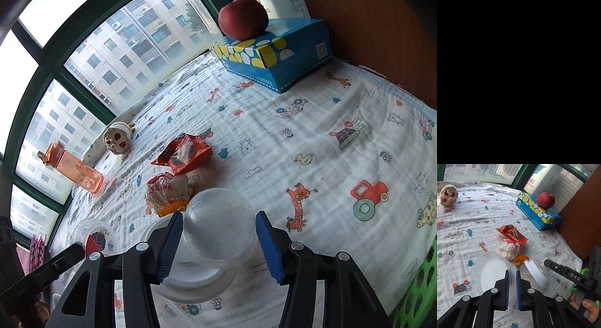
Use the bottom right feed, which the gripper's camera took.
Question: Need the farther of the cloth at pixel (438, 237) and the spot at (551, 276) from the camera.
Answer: The spot at (551, 276)

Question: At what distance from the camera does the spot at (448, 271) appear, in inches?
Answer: Around 6.1 in

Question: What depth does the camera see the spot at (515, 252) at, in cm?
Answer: Around 23.5 cm

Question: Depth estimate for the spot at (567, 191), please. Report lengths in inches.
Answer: Around 34.8 in

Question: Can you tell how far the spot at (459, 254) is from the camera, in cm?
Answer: Around 19.3 cm

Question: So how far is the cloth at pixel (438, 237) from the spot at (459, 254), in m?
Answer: Around 0.091 m

